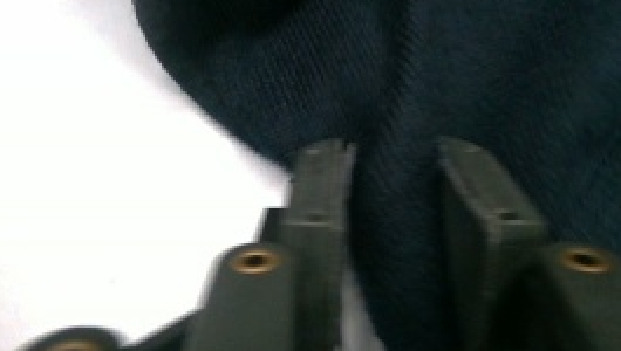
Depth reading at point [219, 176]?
Roughly 10.6 cm
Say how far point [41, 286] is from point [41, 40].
Roughly 5.7 cm
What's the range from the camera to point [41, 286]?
Roughly 10.5 cm
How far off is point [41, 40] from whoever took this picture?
Roughly 12.0 cm
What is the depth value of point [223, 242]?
Roughly 11.0 cm
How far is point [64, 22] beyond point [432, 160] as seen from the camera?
Roughly 2.8 cm
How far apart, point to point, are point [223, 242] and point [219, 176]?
Roughly 1.4 cm
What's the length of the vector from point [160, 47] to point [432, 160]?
Roughly 6.0 cm
